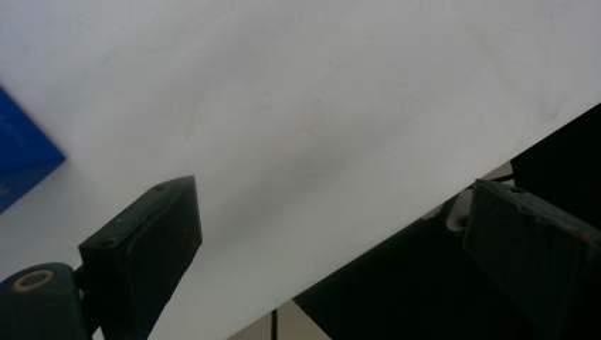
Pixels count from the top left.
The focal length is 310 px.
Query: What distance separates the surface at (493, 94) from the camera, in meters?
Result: 0.179 meters.
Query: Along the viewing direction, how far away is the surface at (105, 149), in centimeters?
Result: 16.3 centimeters.
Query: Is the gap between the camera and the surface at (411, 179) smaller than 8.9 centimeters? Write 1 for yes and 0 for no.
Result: 0
